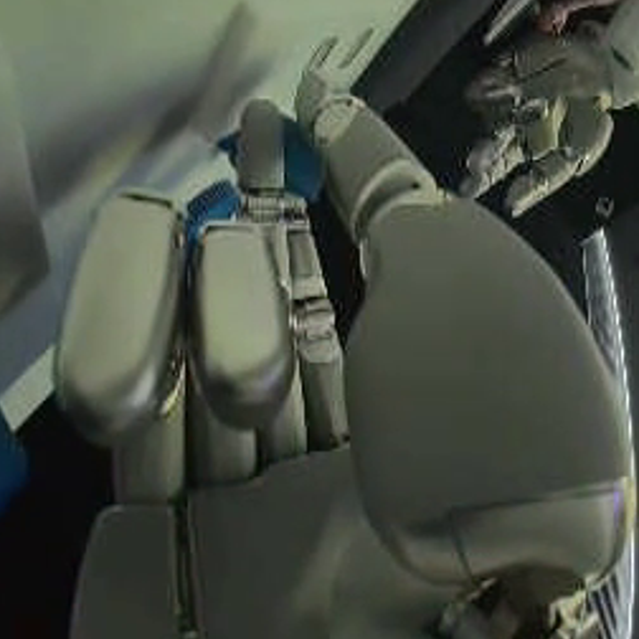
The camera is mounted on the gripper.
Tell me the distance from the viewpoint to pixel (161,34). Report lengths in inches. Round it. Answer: Estimated at 3 inches.
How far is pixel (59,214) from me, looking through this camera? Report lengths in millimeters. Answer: I'd say 85 millimeters.
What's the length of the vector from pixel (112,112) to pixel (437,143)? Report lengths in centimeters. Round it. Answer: Around 141 centimeters, point to point.
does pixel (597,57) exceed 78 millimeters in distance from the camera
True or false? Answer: true
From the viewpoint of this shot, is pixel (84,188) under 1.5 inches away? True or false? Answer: false
